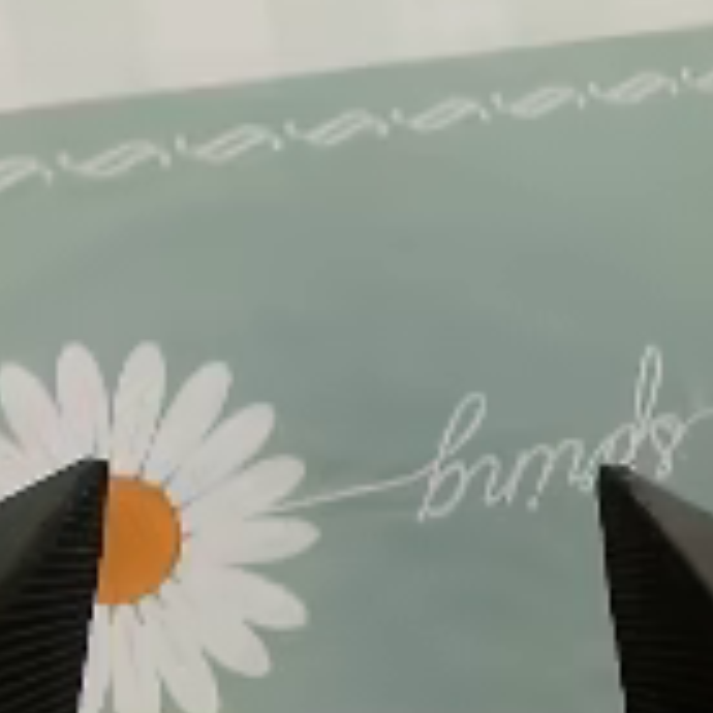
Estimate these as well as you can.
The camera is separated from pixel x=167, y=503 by 368 mm.
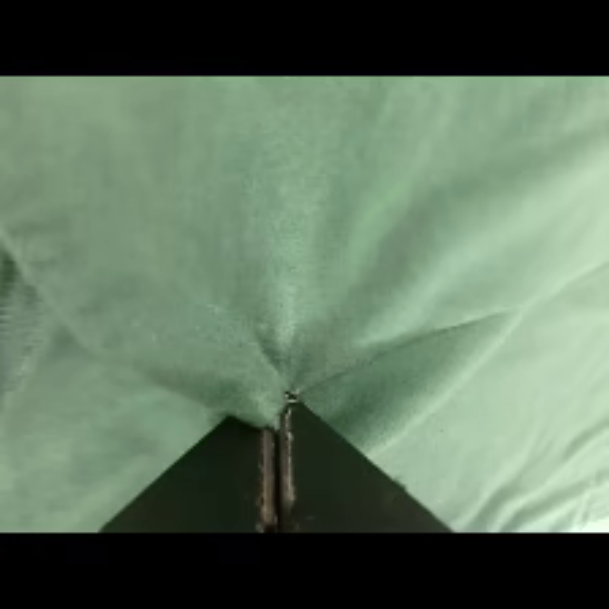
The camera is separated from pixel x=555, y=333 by 302 mm.
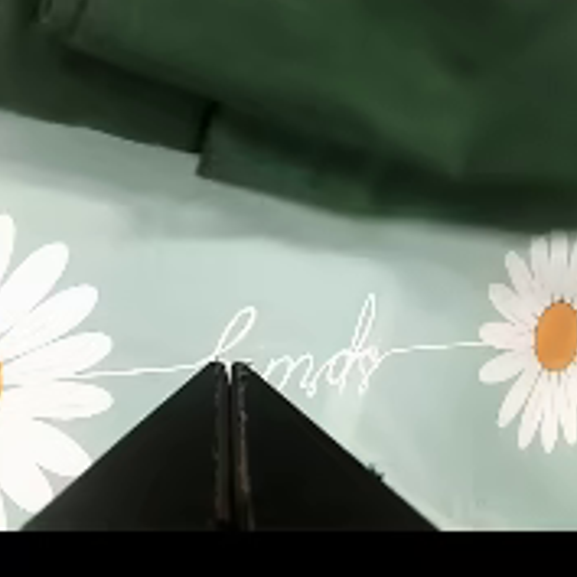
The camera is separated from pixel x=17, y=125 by 259 mm.
